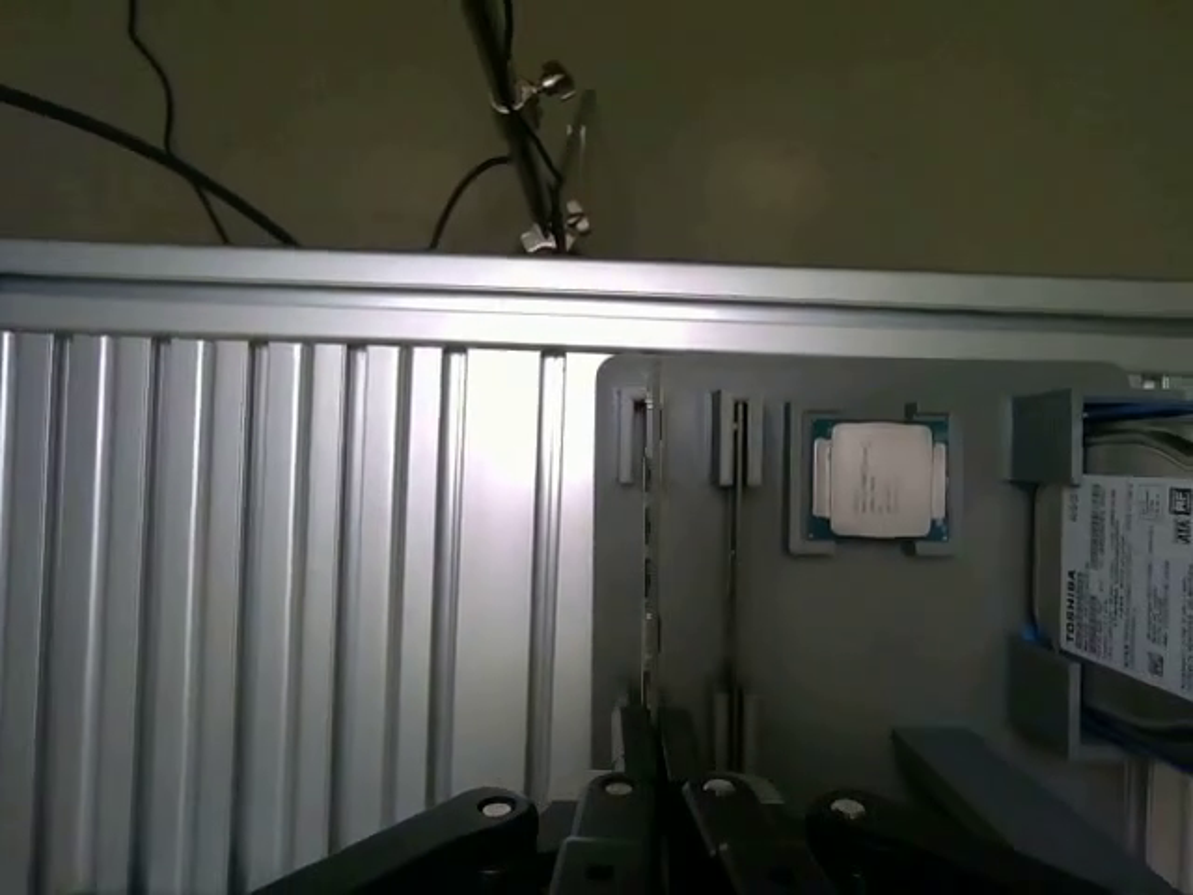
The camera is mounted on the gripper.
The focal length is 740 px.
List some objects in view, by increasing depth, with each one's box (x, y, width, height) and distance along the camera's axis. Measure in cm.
gray plastic tray: [593, 356, 535, 477], 27.7 cm
metal stand: [462, 0, 133, 254], 74.5 cm

